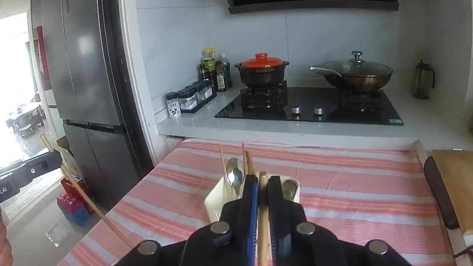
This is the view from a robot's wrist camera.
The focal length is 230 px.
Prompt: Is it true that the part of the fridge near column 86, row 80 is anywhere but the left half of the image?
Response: No

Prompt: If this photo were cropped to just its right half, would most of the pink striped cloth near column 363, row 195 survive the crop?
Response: Yes

